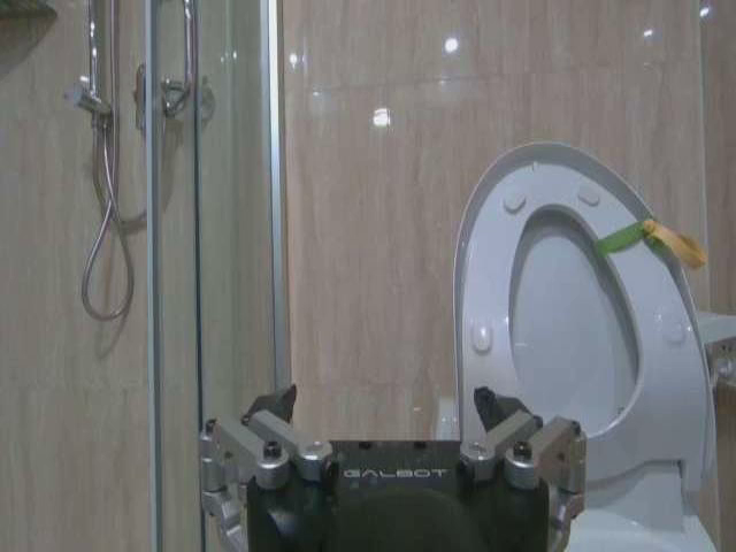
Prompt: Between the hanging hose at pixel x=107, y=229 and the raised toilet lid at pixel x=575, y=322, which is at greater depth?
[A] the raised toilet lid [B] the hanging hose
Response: [B]

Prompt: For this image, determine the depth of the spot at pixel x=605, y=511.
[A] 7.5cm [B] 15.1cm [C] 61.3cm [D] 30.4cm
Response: [C]

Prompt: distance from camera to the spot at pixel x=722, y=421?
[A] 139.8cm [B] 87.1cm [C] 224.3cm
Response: [B]

